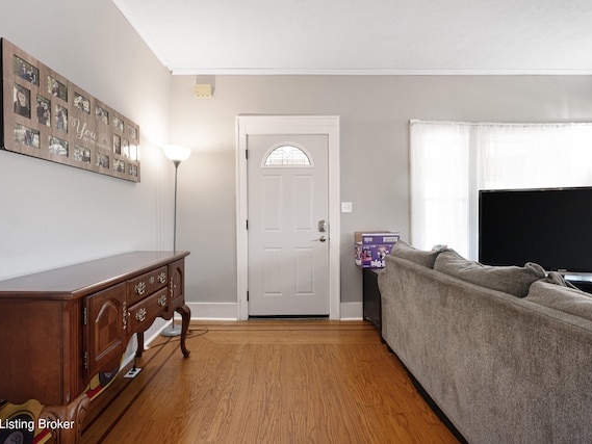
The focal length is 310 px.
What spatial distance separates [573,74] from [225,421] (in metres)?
4.76

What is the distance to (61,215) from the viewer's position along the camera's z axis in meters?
1.65

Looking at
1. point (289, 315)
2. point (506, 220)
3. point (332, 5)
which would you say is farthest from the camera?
point (289, 315)

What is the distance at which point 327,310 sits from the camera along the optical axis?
11.1ft

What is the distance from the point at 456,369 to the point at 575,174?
326cm

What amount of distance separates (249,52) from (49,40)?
1.77m

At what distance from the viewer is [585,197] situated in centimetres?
267

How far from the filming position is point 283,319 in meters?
3.34

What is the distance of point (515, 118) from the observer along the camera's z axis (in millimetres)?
3477

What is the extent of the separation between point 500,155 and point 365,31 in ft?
6.66

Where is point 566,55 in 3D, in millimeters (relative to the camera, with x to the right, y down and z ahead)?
(2705, -1667, 3146)

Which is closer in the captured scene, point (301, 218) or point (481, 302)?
point (481, 302)

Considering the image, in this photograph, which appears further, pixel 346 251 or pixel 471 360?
pixel 346 251

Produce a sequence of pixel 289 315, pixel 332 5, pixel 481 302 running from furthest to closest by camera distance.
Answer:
pixel 289 315 > pixel 332 5 > pixel 481 302

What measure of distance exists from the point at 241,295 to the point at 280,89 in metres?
2.28

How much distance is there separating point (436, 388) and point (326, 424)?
2.05 ft

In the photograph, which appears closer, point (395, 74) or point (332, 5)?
point (332, 5)

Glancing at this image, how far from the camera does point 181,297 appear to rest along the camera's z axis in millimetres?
2313

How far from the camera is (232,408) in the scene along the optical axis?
5.92ft

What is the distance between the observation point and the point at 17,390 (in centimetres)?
111

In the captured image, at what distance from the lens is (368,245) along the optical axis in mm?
3152

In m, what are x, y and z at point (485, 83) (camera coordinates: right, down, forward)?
(2.09, -1.53, 3.46)

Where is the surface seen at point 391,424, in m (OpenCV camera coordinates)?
(0.51, 1.09, 1.66)
